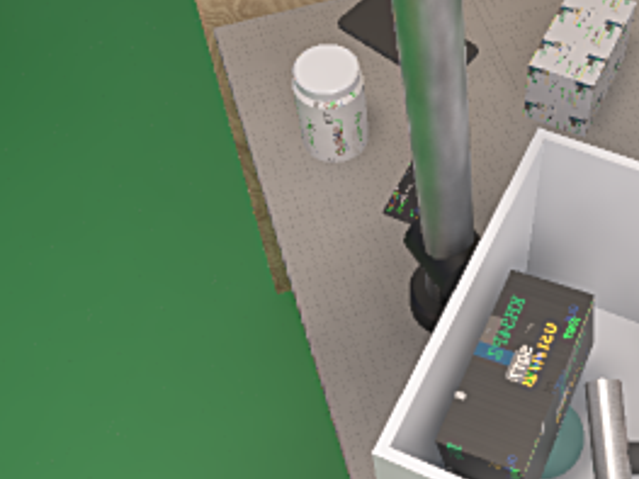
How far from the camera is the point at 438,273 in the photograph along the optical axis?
33.90 inches

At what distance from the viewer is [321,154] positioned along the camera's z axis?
3.479 feet

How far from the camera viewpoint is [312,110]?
3.298 ft

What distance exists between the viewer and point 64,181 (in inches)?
74.88

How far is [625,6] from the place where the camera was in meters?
1.048

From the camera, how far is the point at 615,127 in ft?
3.490

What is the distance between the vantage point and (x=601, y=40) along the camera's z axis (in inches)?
40.35

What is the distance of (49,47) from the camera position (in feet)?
6.868
